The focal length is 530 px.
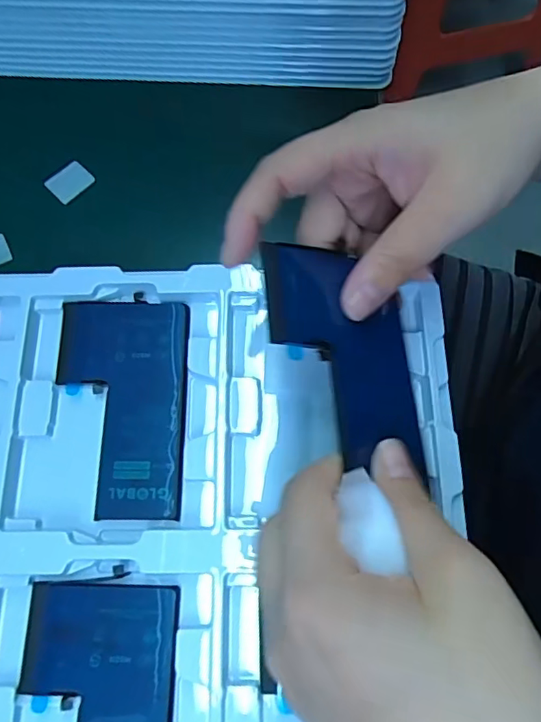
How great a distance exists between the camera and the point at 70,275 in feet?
0.917

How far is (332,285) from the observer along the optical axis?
22.8 centimetres

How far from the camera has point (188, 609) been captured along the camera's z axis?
0.236m

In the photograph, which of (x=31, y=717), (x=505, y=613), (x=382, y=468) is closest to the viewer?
(x=505, y=613)

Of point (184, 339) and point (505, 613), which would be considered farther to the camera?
point (184, 339)

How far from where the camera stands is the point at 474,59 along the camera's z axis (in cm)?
109.8

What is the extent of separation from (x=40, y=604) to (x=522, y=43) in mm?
1303

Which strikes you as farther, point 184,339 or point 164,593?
point 184,339

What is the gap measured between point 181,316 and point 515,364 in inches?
9.95

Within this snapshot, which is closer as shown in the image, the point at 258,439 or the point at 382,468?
the point at 382,468

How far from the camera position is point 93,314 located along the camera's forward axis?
0.920 feet

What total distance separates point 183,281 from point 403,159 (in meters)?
0.126

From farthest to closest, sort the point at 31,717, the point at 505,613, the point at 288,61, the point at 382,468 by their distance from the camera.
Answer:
1. the point at 288,61
2. the point at 31,717
3. the point at 382,468
4. the point at 505,613

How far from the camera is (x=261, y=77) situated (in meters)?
0.334

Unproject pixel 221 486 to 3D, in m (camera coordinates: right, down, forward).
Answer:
(-0.023, 0.059, 0.252)

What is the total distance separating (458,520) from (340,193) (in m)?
0.152

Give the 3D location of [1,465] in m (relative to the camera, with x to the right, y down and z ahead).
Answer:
(-0.127, 0.049, 0.251)

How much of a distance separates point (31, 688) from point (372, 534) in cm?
16.7

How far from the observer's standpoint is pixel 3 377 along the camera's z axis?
0.267m

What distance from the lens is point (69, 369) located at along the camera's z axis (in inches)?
10.73

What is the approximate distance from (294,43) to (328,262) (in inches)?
6.39

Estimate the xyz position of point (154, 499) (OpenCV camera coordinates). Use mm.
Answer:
(-54, 65, 249)

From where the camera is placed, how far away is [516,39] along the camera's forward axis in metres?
1.078
